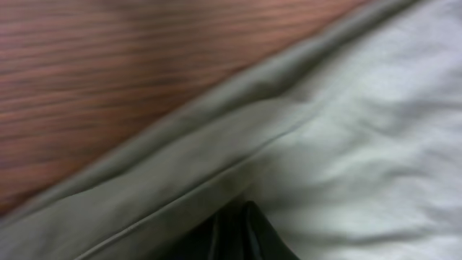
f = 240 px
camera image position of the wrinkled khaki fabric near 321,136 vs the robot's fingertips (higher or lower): higher
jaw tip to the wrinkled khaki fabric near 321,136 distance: 2.3 in
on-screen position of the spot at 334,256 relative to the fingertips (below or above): below
